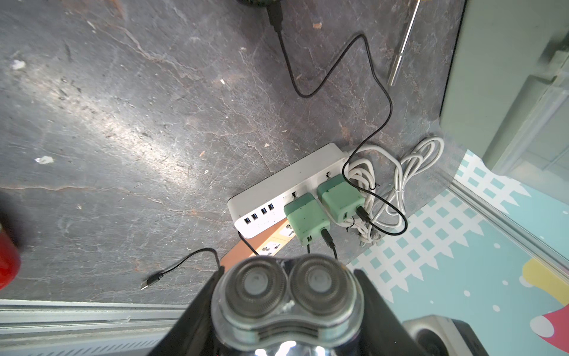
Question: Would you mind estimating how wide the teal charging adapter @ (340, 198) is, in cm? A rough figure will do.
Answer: Roughly 4 centimetres

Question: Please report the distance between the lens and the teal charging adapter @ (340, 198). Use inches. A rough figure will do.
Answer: Roughly 9 inches

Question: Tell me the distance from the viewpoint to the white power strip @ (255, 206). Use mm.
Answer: Roughly 227 millimetres

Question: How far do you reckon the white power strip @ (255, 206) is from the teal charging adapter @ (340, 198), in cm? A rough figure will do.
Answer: Roughly 10 centimetres

